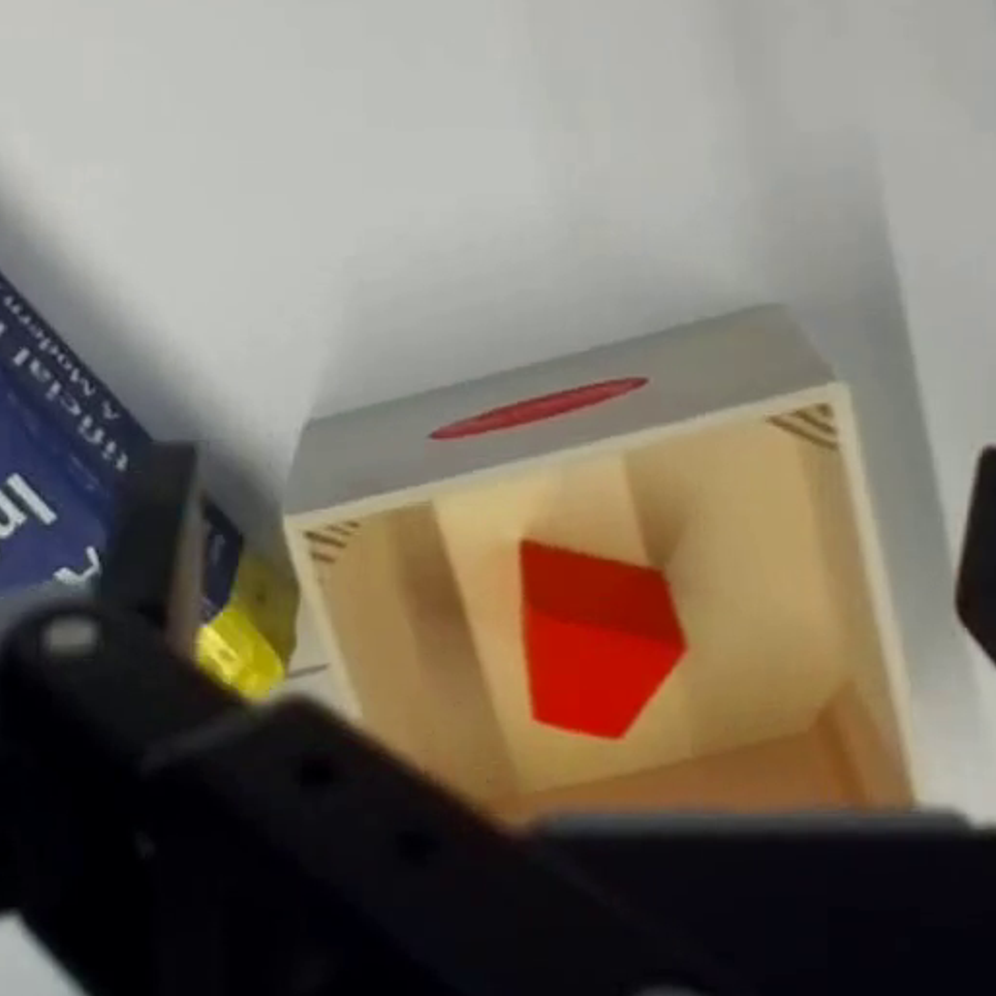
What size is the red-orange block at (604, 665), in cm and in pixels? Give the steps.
Real size ≈ 4.8 cm
Edges: (601, 556), (606, 738)
Size in the image = √((606 - 601)² + (738 - 556)²) = 182 px
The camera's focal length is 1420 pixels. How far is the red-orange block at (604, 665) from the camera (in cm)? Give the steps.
Distance from the camera = focal length × real size / size in the image = 1420 × 4.8 / 182 = 37.5 cm
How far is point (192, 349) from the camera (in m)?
0.389
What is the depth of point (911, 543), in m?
0.391
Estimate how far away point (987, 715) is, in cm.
40.5
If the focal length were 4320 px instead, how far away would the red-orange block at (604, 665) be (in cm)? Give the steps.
Distance from the camera = focal length × real size / size in the image = 4320 × 4.8 / 182 = 113.9 cm
